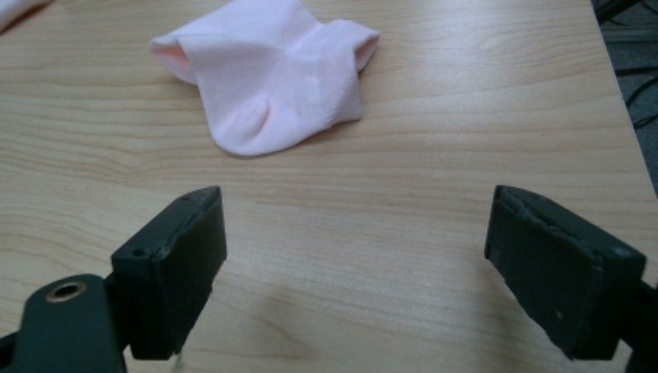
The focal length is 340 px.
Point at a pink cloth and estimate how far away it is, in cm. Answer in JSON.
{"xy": [272, 64], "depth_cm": 16.6}
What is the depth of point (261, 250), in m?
0.124
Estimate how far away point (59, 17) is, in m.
0.280
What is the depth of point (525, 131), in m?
0.135
